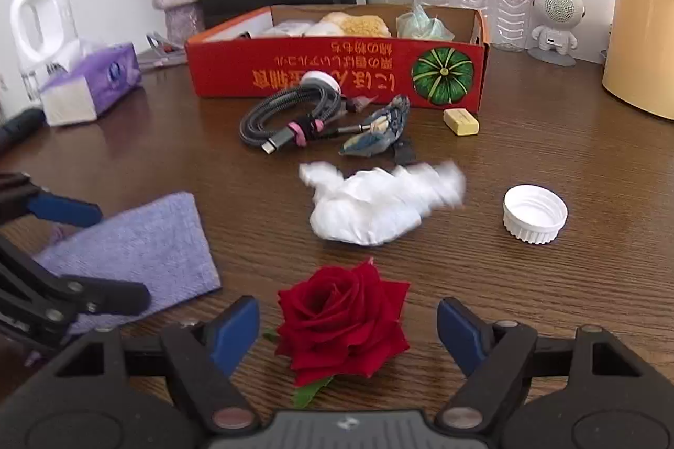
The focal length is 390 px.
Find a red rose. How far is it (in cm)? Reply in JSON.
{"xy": [343, 321], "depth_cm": 12.8}
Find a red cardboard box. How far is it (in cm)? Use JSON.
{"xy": [296, 75], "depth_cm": 37.8}
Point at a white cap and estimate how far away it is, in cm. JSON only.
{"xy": [536, 214], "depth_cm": 21.5}
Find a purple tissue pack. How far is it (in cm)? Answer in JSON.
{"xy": [92, 86], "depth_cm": 39.8}
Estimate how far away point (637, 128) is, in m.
0.340
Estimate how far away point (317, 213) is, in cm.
21.7
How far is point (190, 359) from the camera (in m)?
0.073
